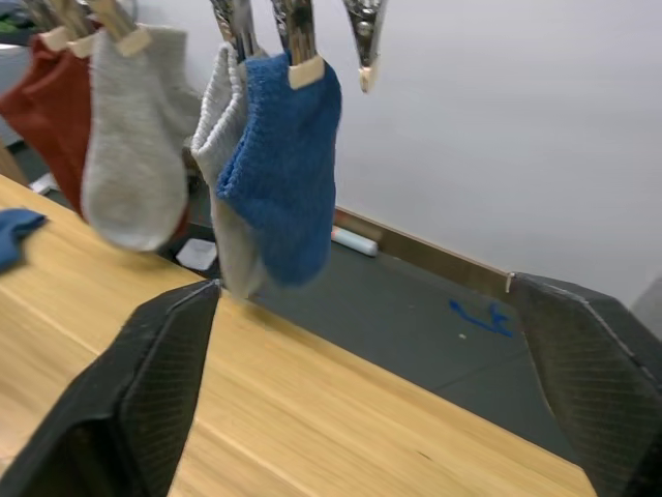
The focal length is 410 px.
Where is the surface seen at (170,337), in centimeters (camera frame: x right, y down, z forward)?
(-2.9, 1.6, 7.3)

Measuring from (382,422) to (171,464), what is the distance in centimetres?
23.8

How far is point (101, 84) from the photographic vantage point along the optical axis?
10.78 inches

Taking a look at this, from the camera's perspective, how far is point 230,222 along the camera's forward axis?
0.276 m

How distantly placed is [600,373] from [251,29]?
0.233 m

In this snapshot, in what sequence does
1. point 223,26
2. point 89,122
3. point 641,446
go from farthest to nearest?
point 89,122
point 223,26
point 641,446

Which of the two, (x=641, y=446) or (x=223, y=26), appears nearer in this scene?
(x=641, y=446)

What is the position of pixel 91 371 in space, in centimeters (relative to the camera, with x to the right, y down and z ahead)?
(-3.8, 2.0, 6.3)

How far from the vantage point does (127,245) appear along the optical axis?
1.162ft

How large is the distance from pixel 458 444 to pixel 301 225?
186 mm

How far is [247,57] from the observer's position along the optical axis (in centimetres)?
22.7

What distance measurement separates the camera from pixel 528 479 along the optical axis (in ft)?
0.858

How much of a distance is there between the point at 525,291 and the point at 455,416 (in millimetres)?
228

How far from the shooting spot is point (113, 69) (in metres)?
0.271

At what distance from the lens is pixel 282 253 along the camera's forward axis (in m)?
0.301

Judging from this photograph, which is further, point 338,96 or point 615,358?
point 338,96

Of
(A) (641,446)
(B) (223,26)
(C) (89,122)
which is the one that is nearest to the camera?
(A) (641,446)

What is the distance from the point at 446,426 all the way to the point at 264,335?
0.153 m

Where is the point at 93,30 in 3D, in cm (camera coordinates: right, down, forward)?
(-15.8, -14.3, 26.7)

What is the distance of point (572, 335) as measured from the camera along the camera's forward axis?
77 millimetres

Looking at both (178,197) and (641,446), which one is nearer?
(641,446)

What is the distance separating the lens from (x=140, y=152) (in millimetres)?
308

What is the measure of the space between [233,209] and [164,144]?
0.354ft
